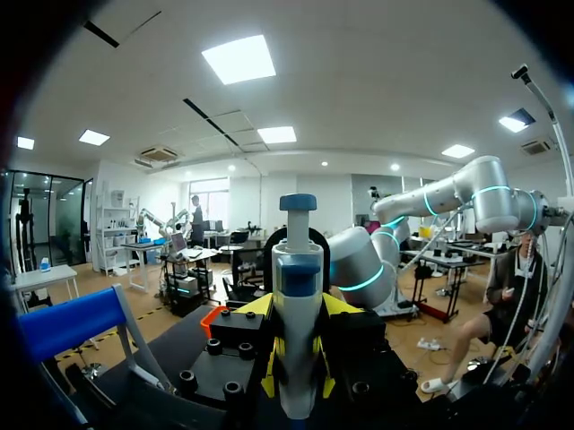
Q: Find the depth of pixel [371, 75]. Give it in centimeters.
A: 140.4 centimeters, roughly.
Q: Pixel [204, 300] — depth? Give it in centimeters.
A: Roughly 233.2 centimeters.
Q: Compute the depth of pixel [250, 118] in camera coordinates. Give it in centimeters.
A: The depth is 241.6 centimeters.
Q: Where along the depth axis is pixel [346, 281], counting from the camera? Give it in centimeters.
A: 33.2 centimeters.
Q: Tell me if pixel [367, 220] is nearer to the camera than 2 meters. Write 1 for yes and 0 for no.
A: 0
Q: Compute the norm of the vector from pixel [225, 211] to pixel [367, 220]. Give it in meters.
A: The distance is about 4.121 meters.
